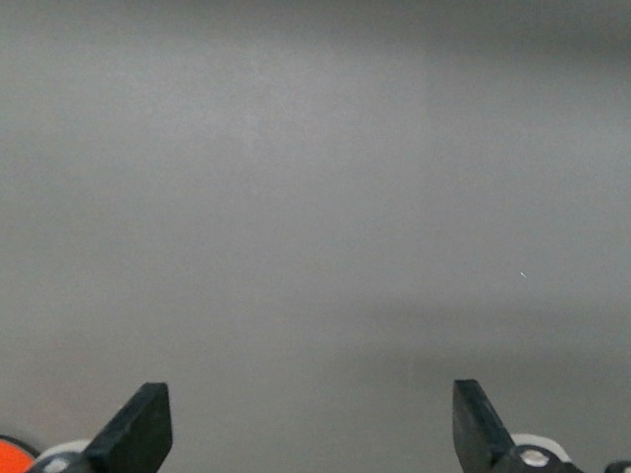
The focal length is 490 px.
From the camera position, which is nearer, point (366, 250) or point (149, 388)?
point (149, 388)

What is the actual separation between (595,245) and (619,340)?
0.426ft

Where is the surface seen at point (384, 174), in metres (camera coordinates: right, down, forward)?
(0.086, -0.078, 0.598)

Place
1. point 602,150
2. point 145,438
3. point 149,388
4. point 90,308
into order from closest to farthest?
point 145,438, point 149,388, point 602,150, point 90,308

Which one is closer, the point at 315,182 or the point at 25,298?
the point at 315,182

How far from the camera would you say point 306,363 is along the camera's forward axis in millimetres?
632

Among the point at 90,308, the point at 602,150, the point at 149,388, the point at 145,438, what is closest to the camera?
the point at 145,438

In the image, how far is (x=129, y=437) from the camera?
0.128m

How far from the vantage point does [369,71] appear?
0.585 m

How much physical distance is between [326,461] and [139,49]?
1.899 feet

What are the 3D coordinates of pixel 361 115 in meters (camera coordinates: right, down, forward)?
(0.057, -0.149, 0.592)

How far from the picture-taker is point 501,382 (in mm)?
619

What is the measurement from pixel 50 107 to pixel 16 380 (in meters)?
0.357

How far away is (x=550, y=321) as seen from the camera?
606 mm

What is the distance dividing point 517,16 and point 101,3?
1.659ft

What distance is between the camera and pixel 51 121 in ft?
2.023

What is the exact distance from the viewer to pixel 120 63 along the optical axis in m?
0.603

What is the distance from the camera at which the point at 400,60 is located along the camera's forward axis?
0.581 metres

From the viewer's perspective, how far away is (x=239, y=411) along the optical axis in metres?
0.645

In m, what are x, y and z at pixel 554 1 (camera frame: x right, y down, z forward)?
(0.289, -0.284, 0.562)

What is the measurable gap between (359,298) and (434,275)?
0.328ft

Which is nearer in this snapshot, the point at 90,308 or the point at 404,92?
the point at 404,92

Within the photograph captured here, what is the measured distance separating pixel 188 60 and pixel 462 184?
37.1 cm
